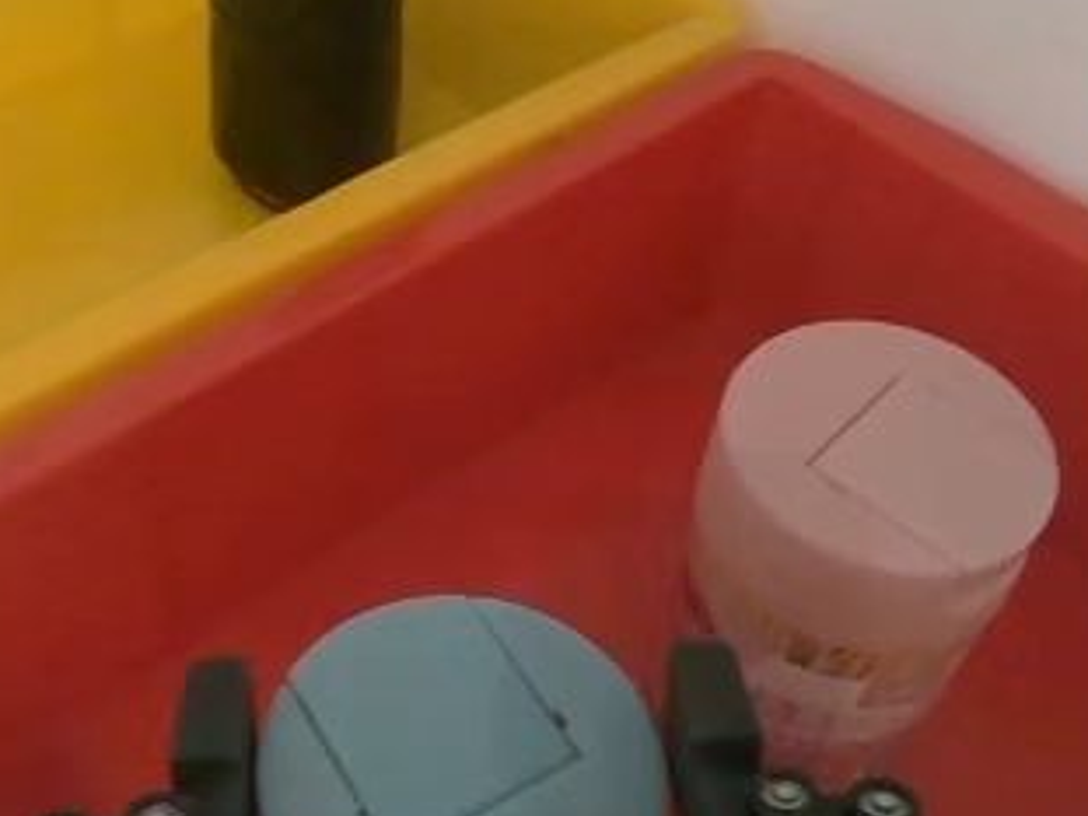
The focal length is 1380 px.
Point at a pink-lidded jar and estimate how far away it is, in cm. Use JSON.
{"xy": [872, 495], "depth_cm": 19.3}
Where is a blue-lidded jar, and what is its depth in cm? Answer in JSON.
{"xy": [453, 779], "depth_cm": 16.6}
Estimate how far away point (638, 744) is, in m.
0.168
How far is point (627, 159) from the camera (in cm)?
26.8
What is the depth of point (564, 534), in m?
0.281
